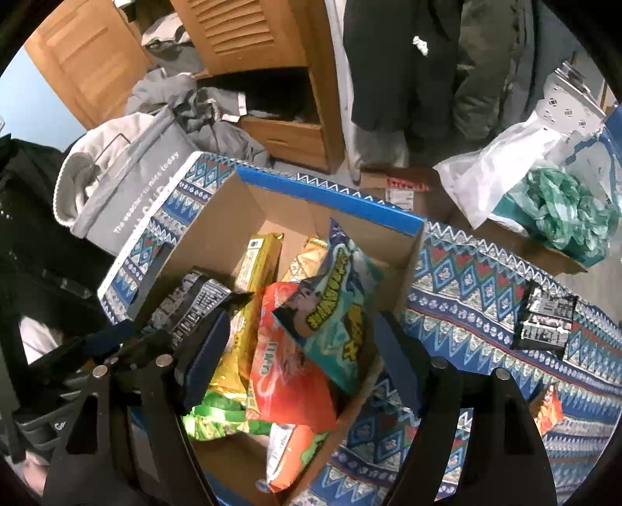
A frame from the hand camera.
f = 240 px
the camera and the spot at (370, 64) less than 10 centimetres apart? Answer yes or no.
No.
Is the spot at (474, 310) less than 10 centimetres from the camera? Answer yes or no.
No.
How far into the scene is the spot at (444, 266), counting from the camera?
25.9 centimetres.
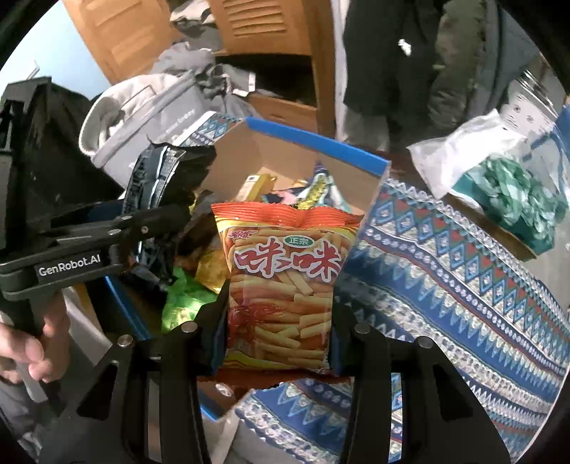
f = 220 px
the camera and the spot at (343, 394) less than 10 centimetres apart? Answer yes or no.
No.
Is the spot at (175, 237) less than 30 centimetres from the camera? Answer yes or no.
Yes.
How far into the scene is the spot at (422, 247), counting from the camera?
24.6 centimetres.
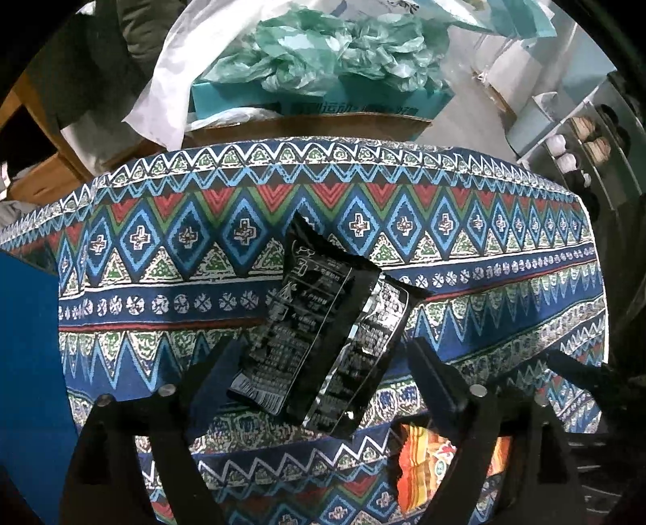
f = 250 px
the camera and the spot at (284, 442) less than 30 centimetres apart? Answer yes or no.
Yes.
Is the spot at (170, 310) less than 7 centimetres from the camera? Answer yes or no.
No.
How far into the scene is the spot at (311, 133), counting from the camera?
27.7 centimetres.
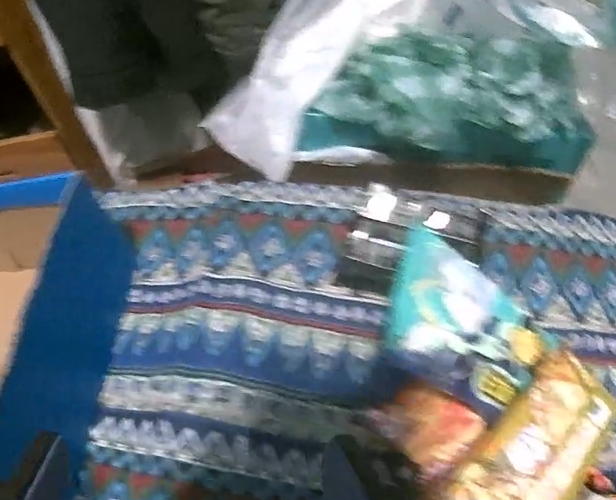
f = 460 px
the camera and the spot at (570, 286) less than 20 centimetres apart? Answer yes or no.
No.
Is the spot at (66, 7) less than 20 centimetres from the camera? Answer yes or no.
No.
How far into the scene is the spot at (386, 413), counting from the camera?
25.2 centimetres.
